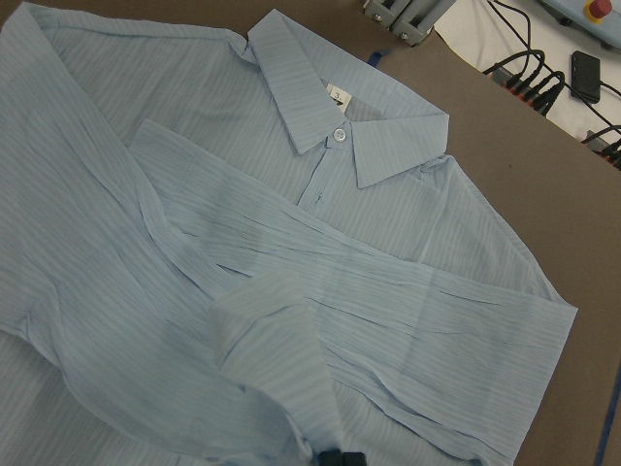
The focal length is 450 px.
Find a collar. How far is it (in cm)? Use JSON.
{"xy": [294, 57], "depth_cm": 41.6}
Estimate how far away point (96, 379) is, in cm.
32.4
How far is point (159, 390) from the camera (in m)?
0.34
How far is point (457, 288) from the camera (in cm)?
43.7
